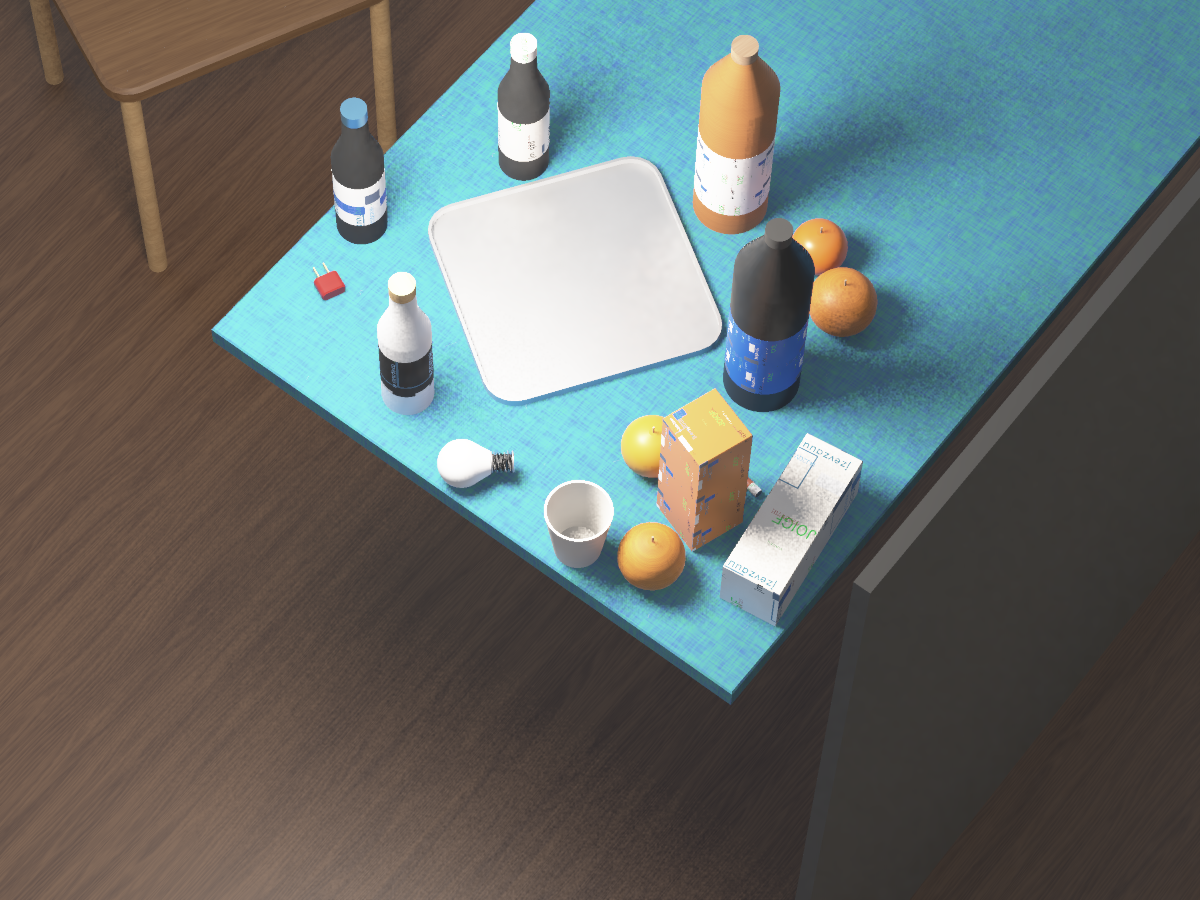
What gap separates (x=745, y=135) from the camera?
3.839 meters

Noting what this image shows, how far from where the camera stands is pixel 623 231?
13.157ft

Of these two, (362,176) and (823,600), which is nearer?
(362,176)

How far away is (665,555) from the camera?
12.244ft

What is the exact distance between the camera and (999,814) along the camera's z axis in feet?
15.315

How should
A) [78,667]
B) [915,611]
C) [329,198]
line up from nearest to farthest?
[915,611] → [78,667] → [329,198]

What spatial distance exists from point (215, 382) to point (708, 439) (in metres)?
1.488

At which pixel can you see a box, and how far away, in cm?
(703, 469), 364.9 cm

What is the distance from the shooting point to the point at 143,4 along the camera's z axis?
15.549ft

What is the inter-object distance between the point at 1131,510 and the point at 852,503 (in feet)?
1.961

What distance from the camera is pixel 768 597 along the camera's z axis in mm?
3717

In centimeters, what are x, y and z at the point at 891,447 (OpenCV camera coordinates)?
(32.9, -0.3, 387.8)

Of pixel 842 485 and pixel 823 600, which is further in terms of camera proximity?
pixel 823 600

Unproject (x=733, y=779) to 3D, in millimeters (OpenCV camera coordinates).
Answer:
(182, 449, 4686)

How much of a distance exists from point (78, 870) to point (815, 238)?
1.406 metres

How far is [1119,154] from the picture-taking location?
4.082 meters

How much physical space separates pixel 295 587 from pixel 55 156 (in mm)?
823

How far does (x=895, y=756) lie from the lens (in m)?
3.911
